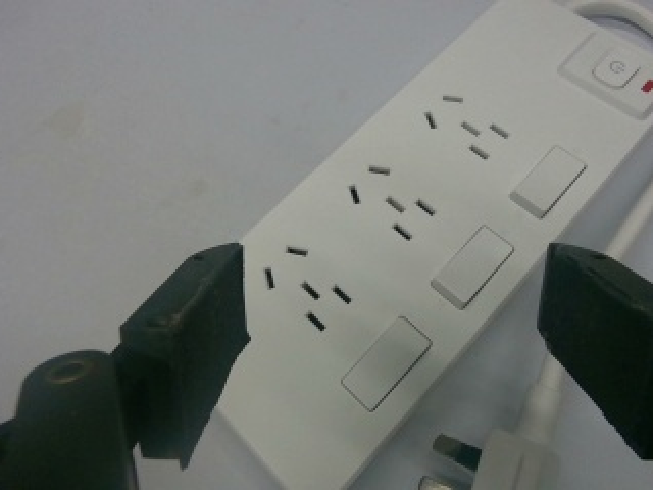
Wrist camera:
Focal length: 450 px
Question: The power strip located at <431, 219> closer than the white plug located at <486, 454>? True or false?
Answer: False

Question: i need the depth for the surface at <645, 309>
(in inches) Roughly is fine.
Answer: 3 in

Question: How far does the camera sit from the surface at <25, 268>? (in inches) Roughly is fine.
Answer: 8 in

